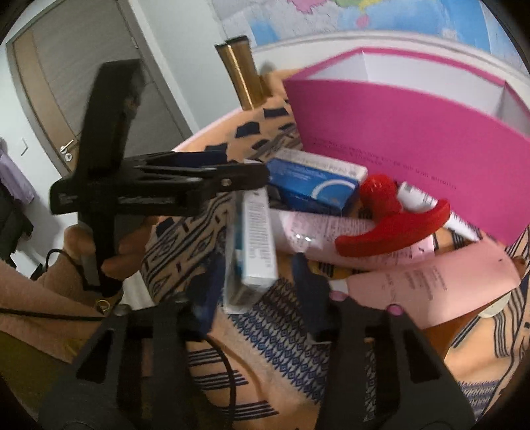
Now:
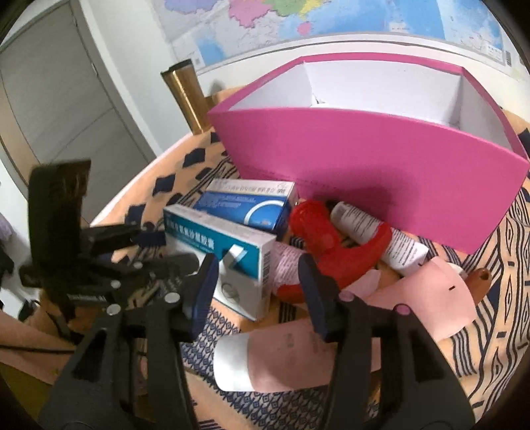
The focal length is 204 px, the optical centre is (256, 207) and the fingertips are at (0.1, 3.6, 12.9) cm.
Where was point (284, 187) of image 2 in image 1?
[356, 170]
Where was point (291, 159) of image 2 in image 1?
[358, 134]
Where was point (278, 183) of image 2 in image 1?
[349, 164]
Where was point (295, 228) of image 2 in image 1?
[363, 195]
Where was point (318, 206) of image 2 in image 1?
[387, 178]
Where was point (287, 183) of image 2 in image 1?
[359, 167]
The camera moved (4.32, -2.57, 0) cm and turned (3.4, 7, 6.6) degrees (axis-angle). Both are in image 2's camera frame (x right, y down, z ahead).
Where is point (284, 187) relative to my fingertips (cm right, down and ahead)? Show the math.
Match in image 1: (356, 170)
Lens distortion: too large to triangulate
Depth by eye ≈ 19.7 cm
Right of the camera = (x - centre x) * depth / focal length = (284 - 256) * 19.7 / 204 = 2.7 cm
Down from the camera = (y - centre y) * depth / focal length = (187 - 207) * 19.7 / 204 = -1.9 cm
Offset = (right, down, depth) - fingertips = (2.7, -1.9, 19.7) - (0.1, 3.6, 12.9) = (2.6, -5.5, 6.8) cm
If I closed now, would that point be between the fingertips? no
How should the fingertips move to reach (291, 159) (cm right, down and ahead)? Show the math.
Match in image 1: (358, 134)
Lens distortion: too large to triangulate
Depth by eye ≈ 17.5 cm
Right of the camera ≈ 3.1 cm
Down from the camera ≈ -4.3 cm
Offset = (right, down, depth) - fingertips = (3.1, -4.3, 17.5) - (0.1, 3.6, 12.9) = (3.0, -7.9, 4.6) cm
If I closed now, would that point be between the fingertips? no
